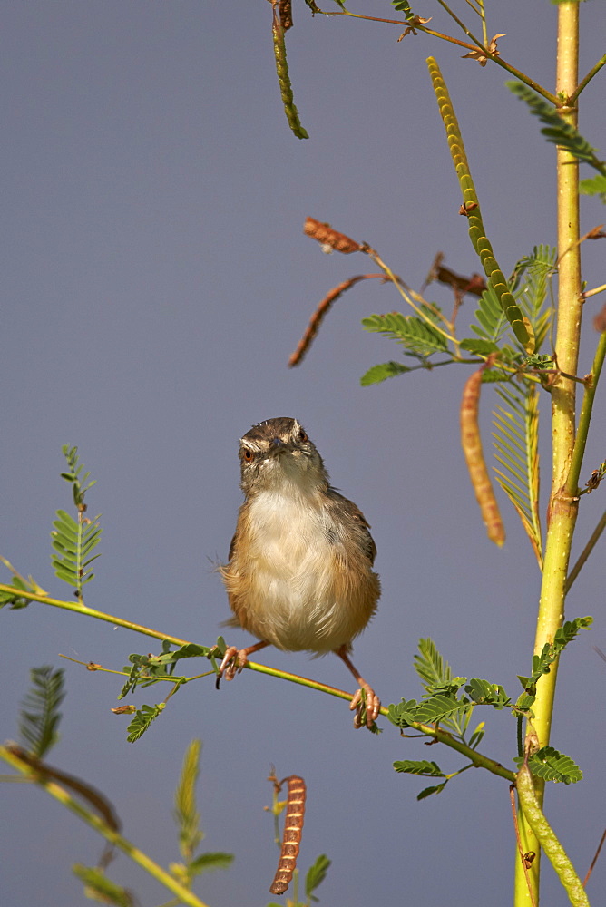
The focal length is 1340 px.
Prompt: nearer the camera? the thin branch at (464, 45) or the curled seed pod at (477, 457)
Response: The curled seed pod is in front.

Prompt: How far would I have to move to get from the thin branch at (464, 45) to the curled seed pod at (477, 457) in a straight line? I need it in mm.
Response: approx 153 mm

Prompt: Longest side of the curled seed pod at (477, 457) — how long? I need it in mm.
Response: I'd say 43 mm.

